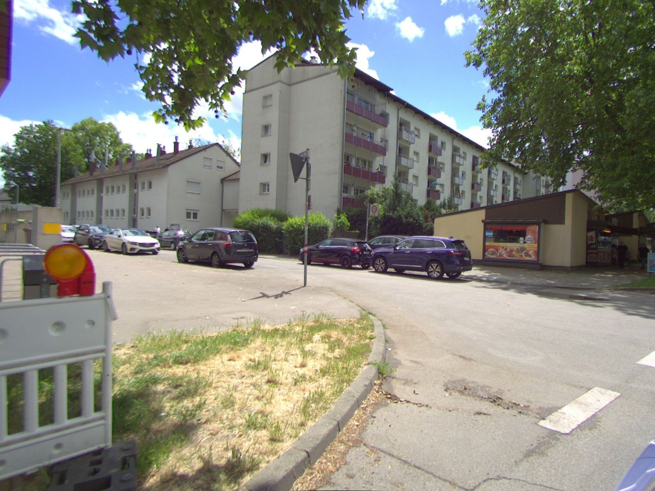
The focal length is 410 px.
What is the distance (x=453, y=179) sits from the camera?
182ft

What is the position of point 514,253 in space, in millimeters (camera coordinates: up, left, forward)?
(-456, -10629, 22839)

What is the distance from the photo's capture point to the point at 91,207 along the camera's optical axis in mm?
53286

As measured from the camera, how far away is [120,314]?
680 centimetres

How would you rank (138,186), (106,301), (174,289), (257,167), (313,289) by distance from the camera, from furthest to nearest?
(138,186) → (257,167) → (313,289) → (174,289) → (106,301)

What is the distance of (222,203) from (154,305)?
3894 centimetres

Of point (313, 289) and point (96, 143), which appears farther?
point (96, 143)

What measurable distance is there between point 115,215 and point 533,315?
164 ft

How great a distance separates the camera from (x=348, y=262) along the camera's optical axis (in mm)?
19408

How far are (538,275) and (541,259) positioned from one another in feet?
14.7

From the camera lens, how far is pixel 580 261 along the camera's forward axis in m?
22.6

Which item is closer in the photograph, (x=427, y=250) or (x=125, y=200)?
(x=427, y=250)

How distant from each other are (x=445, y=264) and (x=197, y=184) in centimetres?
3349

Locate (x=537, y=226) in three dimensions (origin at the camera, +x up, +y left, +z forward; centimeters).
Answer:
(98, -1158, 2206)

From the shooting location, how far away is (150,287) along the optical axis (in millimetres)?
9597

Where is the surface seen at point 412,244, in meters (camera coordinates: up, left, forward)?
(0.05, -3.95, 18.71)

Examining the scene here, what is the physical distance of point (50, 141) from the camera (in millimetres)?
61934

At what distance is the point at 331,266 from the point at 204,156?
2904cm

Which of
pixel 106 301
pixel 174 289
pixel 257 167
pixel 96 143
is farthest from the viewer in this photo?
pixel 96 143

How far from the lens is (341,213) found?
113 feet

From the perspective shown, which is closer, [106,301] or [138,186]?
[106,301]

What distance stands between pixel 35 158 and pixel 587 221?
69.8 metres

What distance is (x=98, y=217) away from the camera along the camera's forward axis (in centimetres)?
5263
